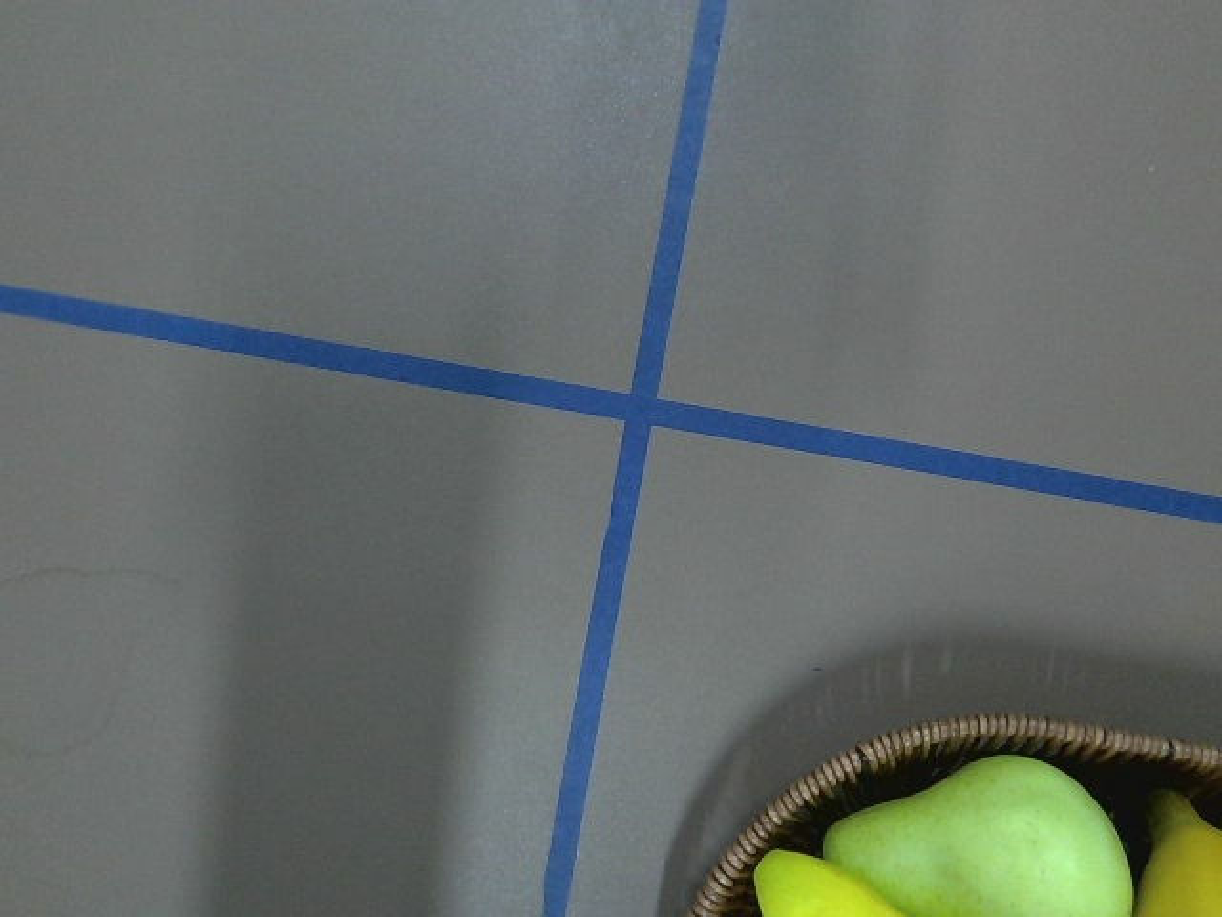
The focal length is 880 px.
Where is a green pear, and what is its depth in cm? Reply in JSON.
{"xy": [1007, 839], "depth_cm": 26.0}
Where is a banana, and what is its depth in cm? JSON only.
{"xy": [1180, 879], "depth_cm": 25.9}
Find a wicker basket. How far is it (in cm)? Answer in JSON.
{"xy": [1117, 765], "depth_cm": 29.3}
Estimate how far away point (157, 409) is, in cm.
31.7
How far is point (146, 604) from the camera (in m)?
0.32
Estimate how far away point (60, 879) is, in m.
0.32
